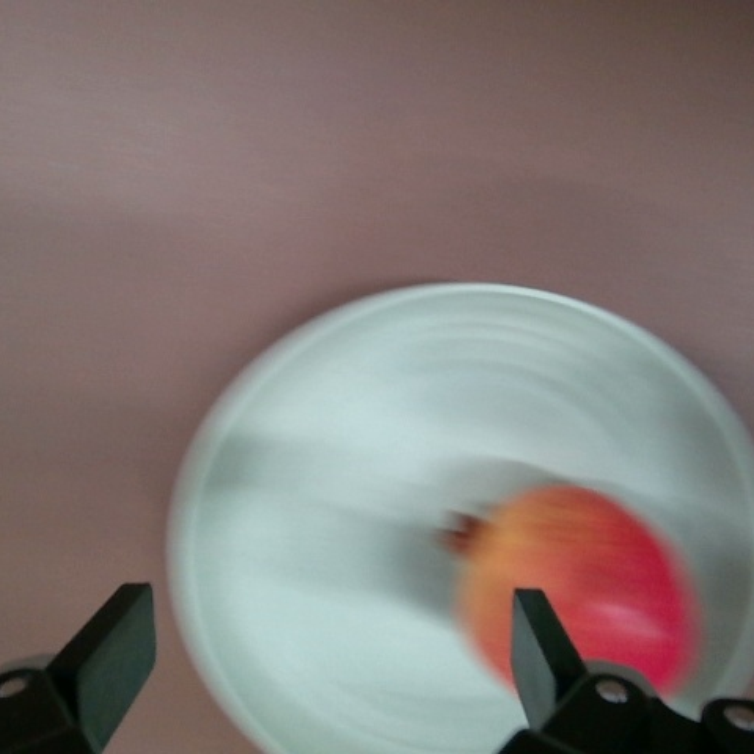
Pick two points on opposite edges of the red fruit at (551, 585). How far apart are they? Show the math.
Actual size: about 7.5 cm
Endpoints: (459, 581), (692, 593)
Apparent size = sqrt((692 - 459)^2 + (593 - 581)^2) = 233 px
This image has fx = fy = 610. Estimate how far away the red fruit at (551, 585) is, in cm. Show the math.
Distance from the camera = focal length * actual size / apparent size = 610 * 7.5 / 233 = 19.6 cm
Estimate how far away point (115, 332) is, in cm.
24.8
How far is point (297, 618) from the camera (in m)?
0.259
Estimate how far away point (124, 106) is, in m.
0.233
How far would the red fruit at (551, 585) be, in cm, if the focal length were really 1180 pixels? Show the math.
Distance from the camera = focal length * actual size / apparent size = 1180 * 7.5 / 233 = 38.0 cm
